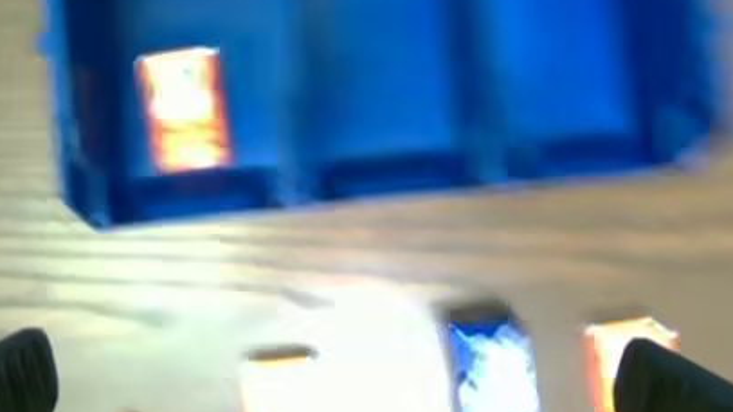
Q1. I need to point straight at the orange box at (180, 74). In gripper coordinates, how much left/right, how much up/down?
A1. Left: 8.8 cm and down: 2.4 cm.

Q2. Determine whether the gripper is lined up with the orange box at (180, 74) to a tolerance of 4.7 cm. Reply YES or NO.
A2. NO.

